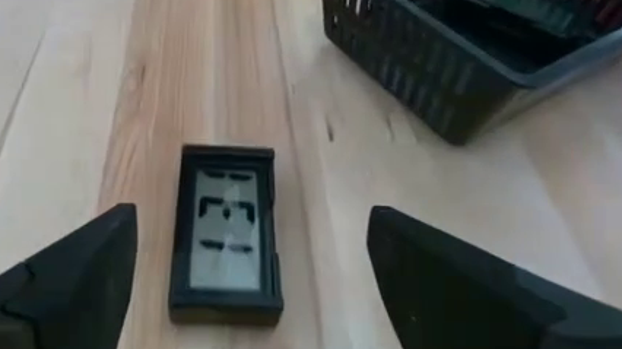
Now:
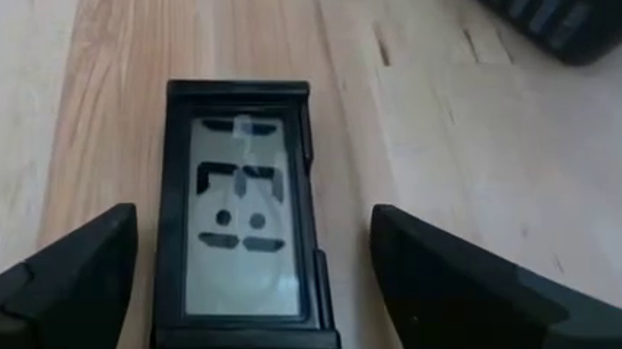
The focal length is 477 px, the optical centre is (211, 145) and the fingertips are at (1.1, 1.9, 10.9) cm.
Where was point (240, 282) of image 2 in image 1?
[224, 269]
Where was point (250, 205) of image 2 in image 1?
[233, 224]
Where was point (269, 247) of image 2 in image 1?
[244, 250]
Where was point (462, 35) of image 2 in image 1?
[385, 123]
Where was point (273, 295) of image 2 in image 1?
[244, 278]
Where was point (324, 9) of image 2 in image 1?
[291, 102]
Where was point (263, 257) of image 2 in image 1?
[240, 256]
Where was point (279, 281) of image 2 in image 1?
[249, 270]
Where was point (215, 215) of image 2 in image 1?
[210, 230]
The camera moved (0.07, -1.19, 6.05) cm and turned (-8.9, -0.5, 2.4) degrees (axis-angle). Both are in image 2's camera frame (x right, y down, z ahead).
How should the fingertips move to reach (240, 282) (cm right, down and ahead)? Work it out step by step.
Match in image 1: (224, 269)
Lens distortion: small
Corrected for the turn = (224, 269) rotated by (8.9, 0.5, -2.4) degrees = (231, 192)
Parallax in y = 192 − 282 = -90 px
Pixels from centre = 192 − 145 = 47 px
Depth = (focal length × move down − pixels from centre × move ahead) ÷ parallax = (477 × (-1.19) − 47 × 6.05) ÷ (-90) = (-567.63 − 284.35) ÷ (-90) = -851.98 ÷ (-90) = 9.5 cm
Right of the camera = (x − centre x) × depth ÷ focal length = (240 − 211) × 9.5 ÷ 477 = 0.6 cm
Down from the camera = (y − centre y) × depth ÷ focal length = (282 − 145) × 9.5 ÷ 477 = 2.7 cm
From the fingertips = (right, down, depth) − fingertips = (0.6, 2.7, 9.5) − (1.1, 1.9, 10.9) = (-0.5, 0.8, -1.4) cm
Between the fingers? yes
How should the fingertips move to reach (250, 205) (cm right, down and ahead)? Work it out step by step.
Match in image 1: (233, 224)
Lens distortion: small
Corrected for the turn = (233, 224) rotated by (8.9, 0.5, -2.4) degrees = (239, 148)
Parallax in y = 148 − 205 = -57 px
Pixels from centre = 148 − 145 = 3 px
Depth = (focal length × move down − pixels from centre × move ahead) ÷ parallax = (477 × (-1.19) − 3 × 6.05) ÷ (-57) = (-567.63 − 18.15) ÷ (-57) = -585.78 ÷ (-57) = 10.3 cm
Right of the camera = (x − centre x) × depth ÷ focal length = (250 − 211) × 10.3 ÷ 477 = 0.8 cm
Down from the camera = (y − centre y) × depth ÷ focal length = (205 − 145) × 10.3 ÷ 477 = 1.3 cm
From the fingertips = (right, down, depth) − fingertips = (0.8, 1.3, 10.3) − (1.1, 1.9, 10.9) = (-0.3, -0.6, -0.6) cm
Between the fingers? yes
